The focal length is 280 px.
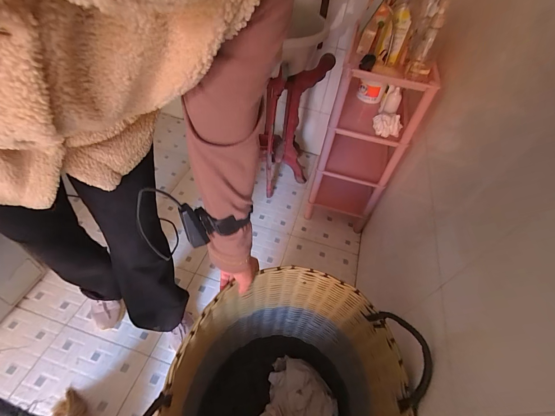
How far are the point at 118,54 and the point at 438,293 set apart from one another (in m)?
0.572

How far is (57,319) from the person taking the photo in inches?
36.24

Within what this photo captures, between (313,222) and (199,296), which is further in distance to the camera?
(313,222)

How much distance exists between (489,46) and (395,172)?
483 millimetres

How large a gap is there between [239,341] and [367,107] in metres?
0.975

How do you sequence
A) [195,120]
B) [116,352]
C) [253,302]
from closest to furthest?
1. [195,120]
2. [253,302]
3. [116,352]

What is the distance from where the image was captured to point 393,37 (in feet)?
2.522

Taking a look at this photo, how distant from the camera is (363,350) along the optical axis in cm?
62.8

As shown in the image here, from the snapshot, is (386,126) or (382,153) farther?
(382,153)

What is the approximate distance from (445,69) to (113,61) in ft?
3.931

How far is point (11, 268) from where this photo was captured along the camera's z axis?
85.5 centimetres

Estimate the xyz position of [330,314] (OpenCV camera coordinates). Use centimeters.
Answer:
(12.7, 25.6, 67.2)

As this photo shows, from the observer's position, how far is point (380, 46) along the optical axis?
33.06 inches

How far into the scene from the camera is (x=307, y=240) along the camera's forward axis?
1.217 meters

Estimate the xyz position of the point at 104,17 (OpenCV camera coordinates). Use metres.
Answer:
(-0.111, -0.122, 0.178)

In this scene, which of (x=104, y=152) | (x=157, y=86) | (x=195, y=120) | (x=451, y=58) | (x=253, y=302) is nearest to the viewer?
(x=157, y=86)

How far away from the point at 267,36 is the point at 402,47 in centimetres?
78.1

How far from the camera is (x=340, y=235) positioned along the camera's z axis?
4.101 feet

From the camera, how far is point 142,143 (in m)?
0.460

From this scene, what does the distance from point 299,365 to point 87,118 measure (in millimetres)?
797

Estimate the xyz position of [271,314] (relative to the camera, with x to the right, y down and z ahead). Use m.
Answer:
(-0.014, 0.274, 0.713)

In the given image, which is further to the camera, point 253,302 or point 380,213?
point 380,213

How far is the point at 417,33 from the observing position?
2.497 feet
